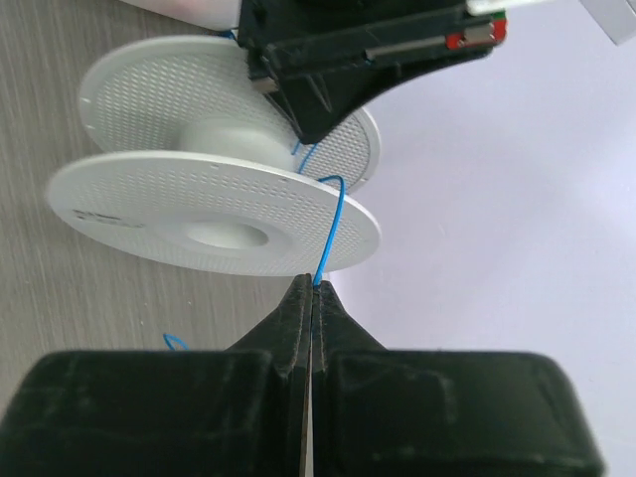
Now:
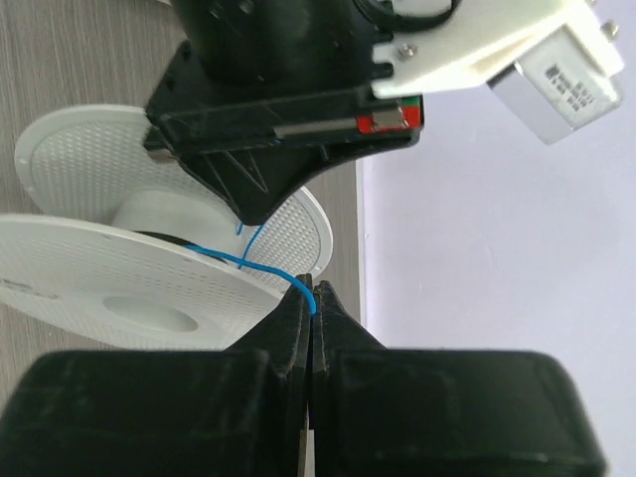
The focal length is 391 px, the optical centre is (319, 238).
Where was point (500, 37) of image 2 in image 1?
out of view
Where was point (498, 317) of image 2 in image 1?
[456, 294]
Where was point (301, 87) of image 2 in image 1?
moved
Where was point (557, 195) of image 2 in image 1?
[500, 169]
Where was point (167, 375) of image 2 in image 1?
on the gripper
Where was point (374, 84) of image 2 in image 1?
moved
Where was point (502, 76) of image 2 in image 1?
moved
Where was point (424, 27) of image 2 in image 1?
out of view
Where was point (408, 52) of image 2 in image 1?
out of view
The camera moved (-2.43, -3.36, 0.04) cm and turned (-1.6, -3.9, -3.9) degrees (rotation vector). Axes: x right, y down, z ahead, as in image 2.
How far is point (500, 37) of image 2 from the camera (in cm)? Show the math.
Match in image 1: out of view, so can't triangulate
Estimated depth ≈ 10.4 cm
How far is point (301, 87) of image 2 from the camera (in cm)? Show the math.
Match in image 1: it moved, so can't triangulate
Estimated depth ≈ 11.9 cm
